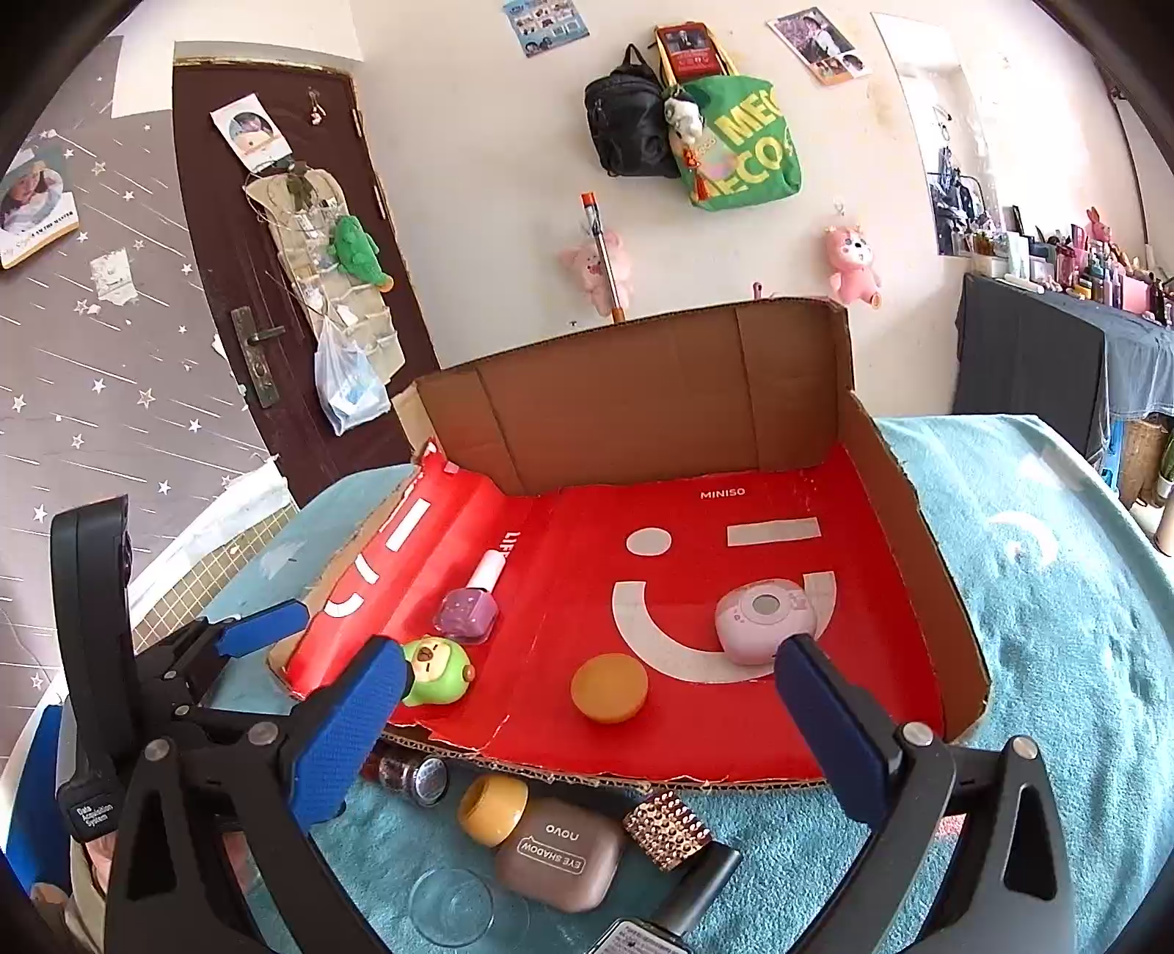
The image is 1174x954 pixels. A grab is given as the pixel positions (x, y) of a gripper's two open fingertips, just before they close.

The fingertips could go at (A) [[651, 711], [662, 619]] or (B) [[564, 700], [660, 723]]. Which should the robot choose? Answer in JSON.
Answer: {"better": "B", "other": "finger_hits_object"}

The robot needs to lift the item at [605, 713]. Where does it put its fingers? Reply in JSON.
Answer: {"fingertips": [[561, 722], [668, 674]]}

